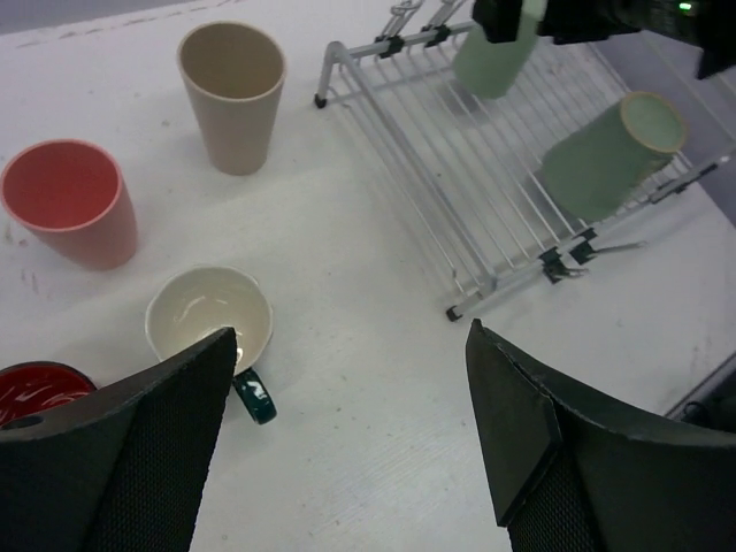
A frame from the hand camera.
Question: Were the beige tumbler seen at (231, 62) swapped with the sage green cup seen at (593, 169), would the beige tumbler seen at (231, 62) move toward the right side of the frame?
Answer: yes

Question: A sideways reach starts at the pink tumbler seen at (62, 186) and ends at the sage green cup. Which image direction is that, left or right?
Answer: right

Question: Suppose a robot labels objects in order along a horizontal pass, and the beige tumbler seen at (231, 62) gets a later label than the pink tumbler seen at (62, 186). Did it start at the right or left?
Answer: left

